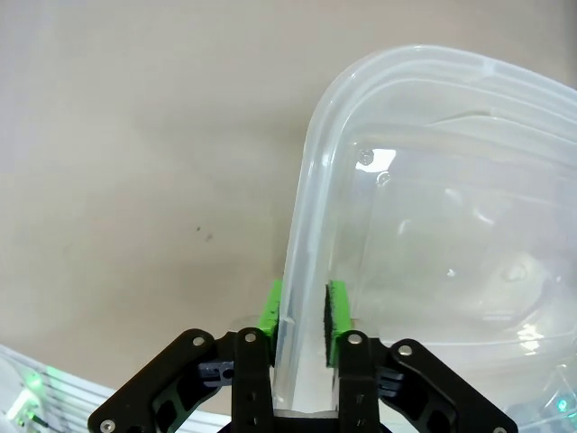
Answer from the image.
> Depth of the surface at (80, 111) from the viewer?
Its depth is about 172 millimeters.
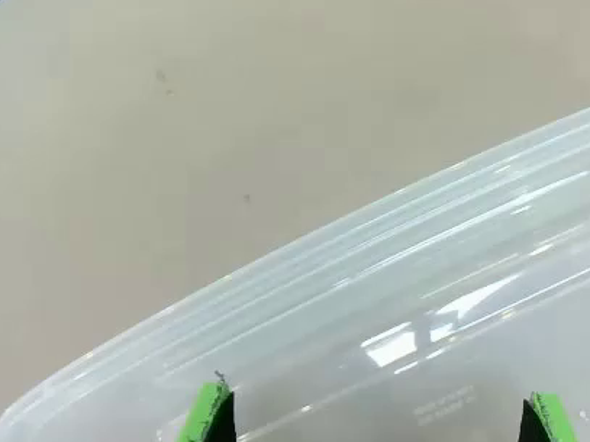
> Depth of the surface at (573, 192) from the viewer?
Its depth is about 205 millimeters.
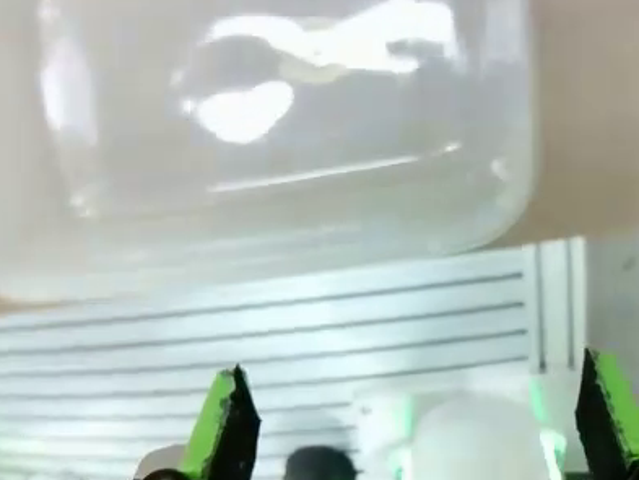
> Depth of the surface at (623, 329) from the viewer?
Its depth is about 1276 millimeters.
